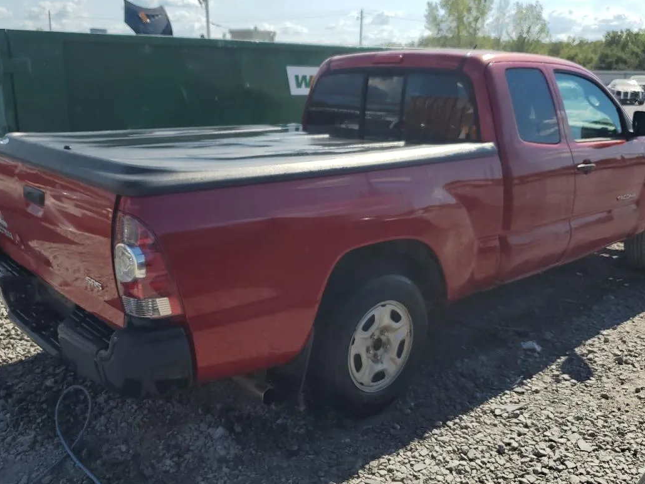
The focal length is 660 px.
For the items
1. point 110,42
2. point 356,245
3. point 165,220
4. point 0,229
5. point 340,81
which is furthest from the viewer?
point 110,42

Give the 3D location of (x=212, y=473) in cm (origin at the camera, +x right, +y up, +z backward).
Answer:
(-50, -106, -309)

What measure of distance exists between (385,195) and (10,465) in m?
2.16

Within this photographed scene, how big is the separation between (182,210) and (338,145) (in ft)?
5.11

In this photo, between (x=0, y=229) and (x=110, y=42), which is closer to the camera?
(x=0, y=229)

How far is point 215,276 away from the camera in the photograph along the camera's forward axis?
104 inches

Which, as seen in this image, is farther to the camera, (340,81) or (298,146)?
(340,81)

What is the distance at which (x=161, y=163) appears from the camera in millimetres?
2837

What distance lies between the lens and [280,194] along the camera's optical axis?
110 inches

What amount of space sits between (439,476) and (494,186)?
164 cm

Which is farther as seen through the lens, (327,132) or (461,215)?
(327,132)

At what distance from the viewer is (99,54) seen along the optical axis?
21.4 ft

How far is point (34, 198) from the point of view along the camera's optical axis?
124 inches

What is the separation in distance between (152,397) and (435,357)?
2.11 metres

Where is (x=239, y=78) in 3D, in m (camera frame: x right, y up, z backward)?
(-0.95, 1.87, -7.54)

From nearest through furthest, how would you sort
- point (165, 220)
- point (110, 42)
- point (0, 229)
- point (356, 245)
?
point (165, 220) < point (356, 245) < point (0, 229) < point (110, 42)

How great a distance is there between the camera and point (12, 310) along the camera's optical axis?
347 cm

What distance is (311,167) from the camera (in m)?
2.92

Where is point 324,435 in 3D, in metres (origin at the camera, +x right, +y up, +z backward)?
(0.01, -0.98, -3.41)

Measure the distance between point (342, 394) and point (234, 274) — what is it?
3.29ft

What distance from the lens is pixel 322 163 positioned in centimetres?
298

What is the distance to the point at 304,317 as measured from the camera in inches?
118

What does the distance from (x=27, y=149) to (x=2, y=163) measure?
0.34 meters
